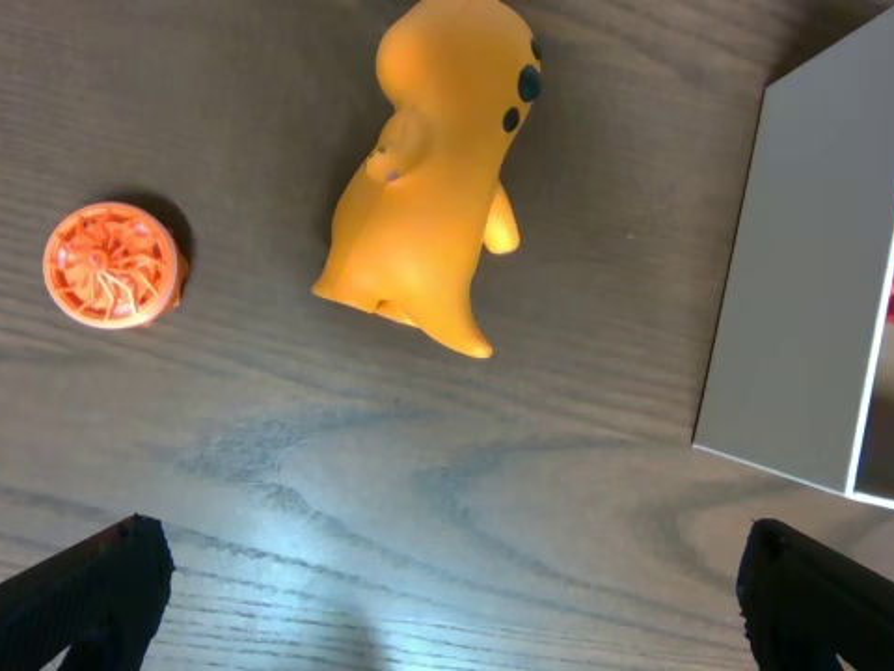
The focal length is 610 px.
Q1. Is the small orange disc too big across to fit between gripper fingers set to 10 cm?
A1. No.

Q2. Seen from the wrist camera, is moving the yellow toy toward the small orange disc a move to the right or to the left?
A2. left

